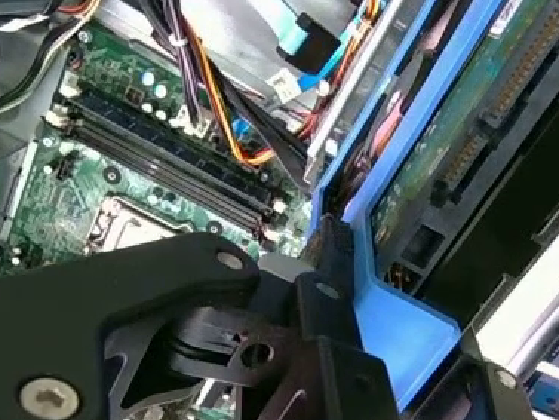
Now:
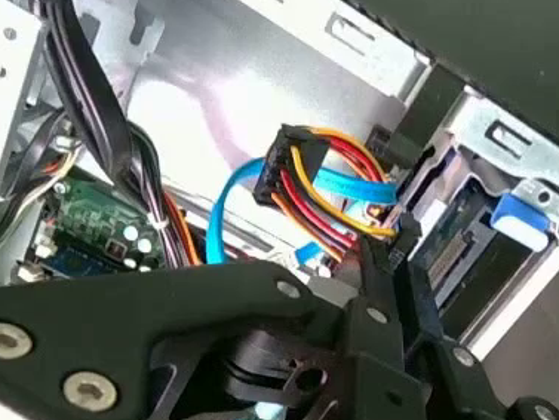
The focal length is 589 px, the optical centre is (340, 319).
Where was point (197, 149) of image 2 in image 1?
[207, 3]
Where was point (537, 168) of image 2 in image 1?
out of view
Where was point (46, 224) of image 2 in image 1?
[72, 68]
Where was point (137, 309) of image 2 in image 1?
on the gripper
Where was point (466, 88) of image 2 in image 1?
out of view
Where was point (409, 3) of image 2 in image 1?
out of view
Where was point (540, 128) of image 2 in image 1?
out of view
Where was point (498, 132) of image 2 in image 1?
out of view
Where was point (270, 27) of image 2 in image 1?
out of view
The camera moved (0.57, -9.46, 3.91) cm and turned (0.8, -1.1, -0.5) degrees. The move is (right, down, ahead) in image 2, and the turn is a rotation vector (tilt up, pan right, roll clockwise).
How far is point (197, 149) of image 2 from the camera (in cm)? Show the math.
Match in image 1: (207, 3)
Lens distortion: small
With the camera's turn undone = (207, 3) rotated by (-0.8, 1.1, 0.5) degrees = (222, 14)
Parallax in y = 14 − 149 = -135 px
Pixels from centre = 14 − 319 = -305 px
Depth = (focal length × move down − pixels from centre × move ahead) / parallax = (589 × (-9.46) − (-305) × 3.91) / (-135) = (-5571.94 − (-1192.55)) / (-135) = -4379.39 / (-135) = 32.4 cm
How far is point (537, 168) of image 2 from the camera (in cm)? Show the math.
Match in image 1: out of view, so can't triangulate
Depth ≈ 15.0 cm
